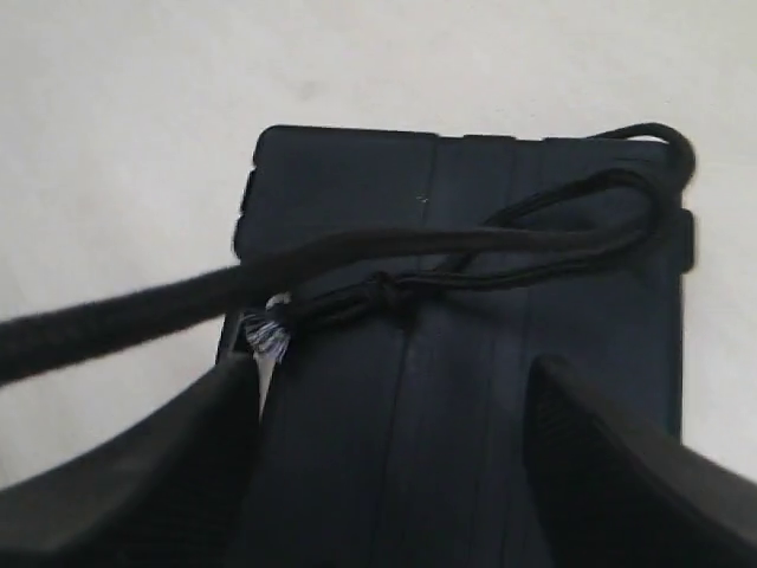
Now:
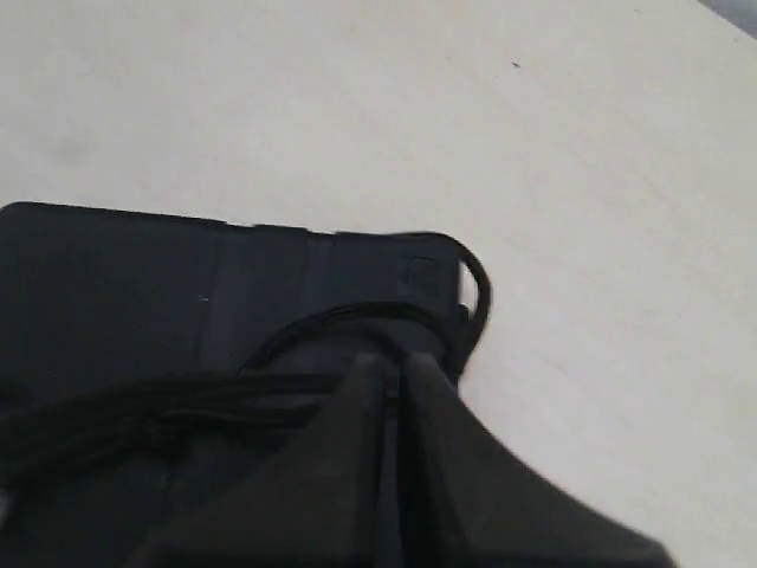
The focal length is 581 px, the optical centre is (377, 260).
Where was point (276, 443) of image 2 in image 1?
[484, 324]
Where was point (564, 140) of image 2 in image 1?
out of view
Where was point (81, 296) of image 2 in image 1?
[323, 198]
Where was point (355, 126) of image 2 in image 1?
[565, 41]
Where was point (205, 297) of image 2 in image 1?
[421, 199]
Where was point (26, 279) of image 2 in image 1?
[283, 186]
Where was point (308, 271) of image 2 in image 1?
[514, 174]
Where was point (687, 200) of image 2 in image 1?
out of view
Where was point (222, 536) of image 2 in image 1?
on the gripper
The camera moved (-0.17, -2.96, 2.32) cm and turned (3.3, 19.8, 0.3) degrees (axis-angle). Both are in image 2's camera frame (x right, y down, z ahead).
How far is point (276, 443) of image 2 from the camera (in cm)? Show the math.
Same point in image 1: (484, 324)
Lens distortion: small
With the camera's turn undone = (484, 324) rotated by (-3.3, -19.8, -0.3) degrees = (282, 358)
Disparity in y = 358 - 443 = -85 px
Pixels from centre = 358 - 260 = 98 px
Depth = (focal length × move down - pixels from centre × move ahead) / disparity = (581 × (-2.96) - 98 × 2.32) / (-85) = (-1719.76 - 227.36) / (-85) = -1947.12 / (-85) = 22.9 cm
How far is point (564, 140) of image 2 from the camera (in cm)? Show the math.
Same point in image 1: out of view, so can't triangulate
Estimated depth ≈ 37.8 cm
